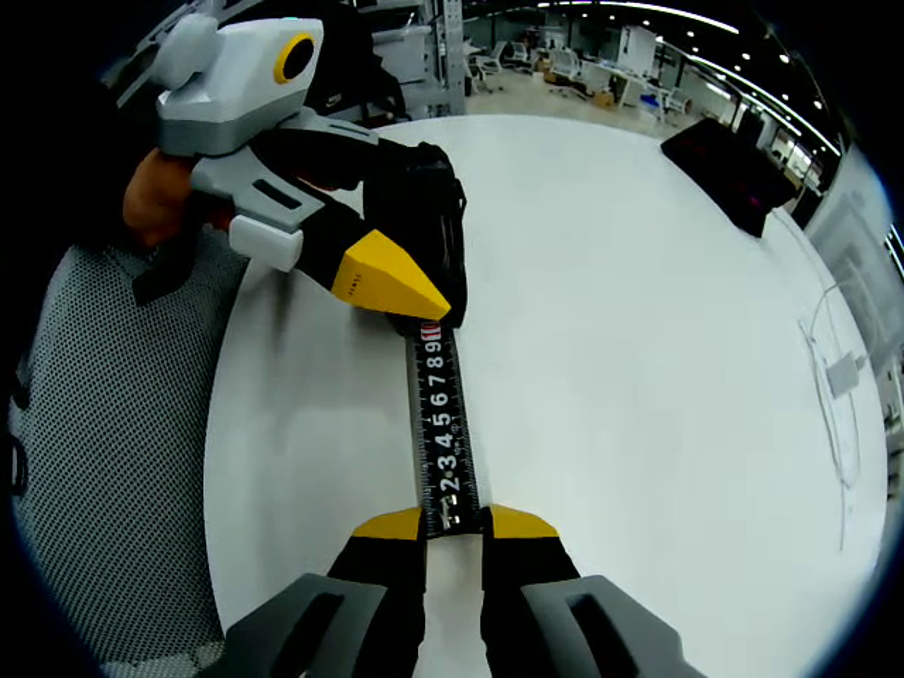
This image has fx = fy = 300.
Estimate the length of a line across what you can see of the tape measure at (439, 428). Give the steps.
Actual span ≈ 2.1 cm
Edge pixels: (415, 431), (466, 426)
Span in the image = √((466 − 415)² + (431 − 426)²) = 51 px
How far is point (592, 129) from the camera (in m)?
0.336
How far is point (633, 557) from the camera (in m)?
0.107
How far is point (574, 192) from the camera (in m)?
0.234
